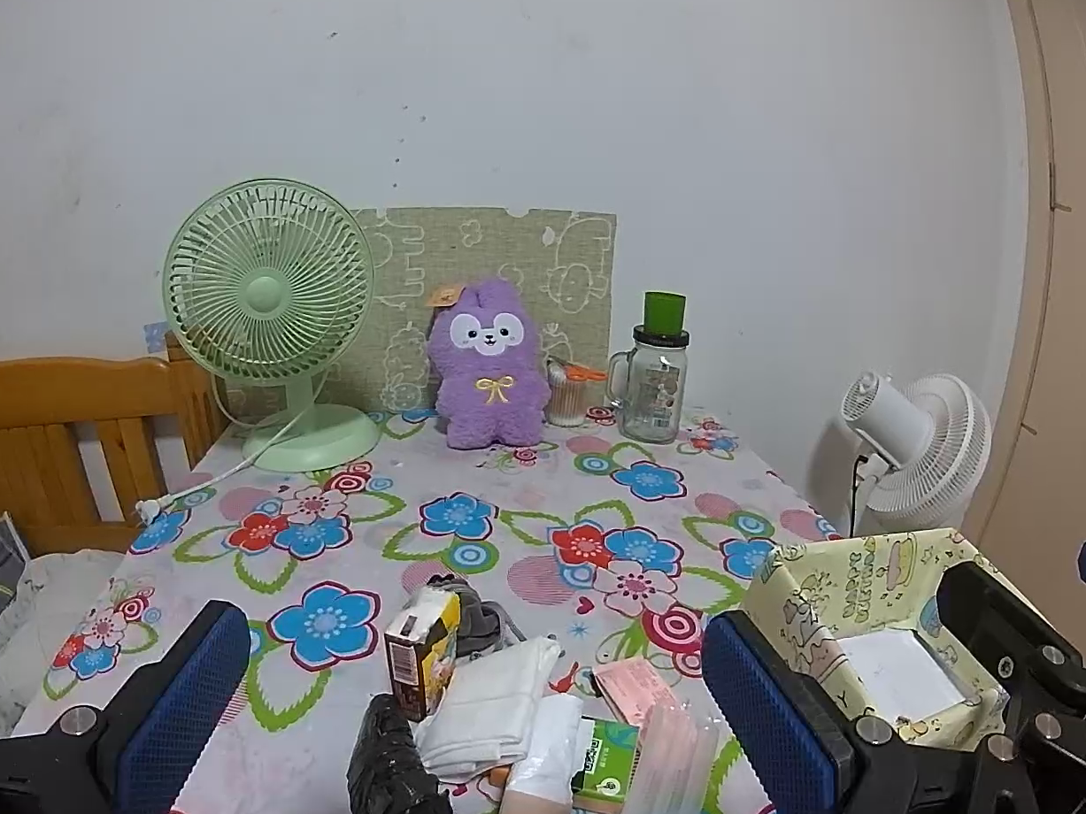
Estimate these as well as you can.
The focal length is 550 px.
**Question:** Which edge of the image, right or left, should be trimmed inward to remove the green fan while keeping the purple plush?
[a] right [b] left
**Answer:** b

**Question:** Assuming grippers parked at each side edge of the image and the closer one picks things up, will the left gripper pick up the green fan?
[a] no [b] yes
**Answer:** b

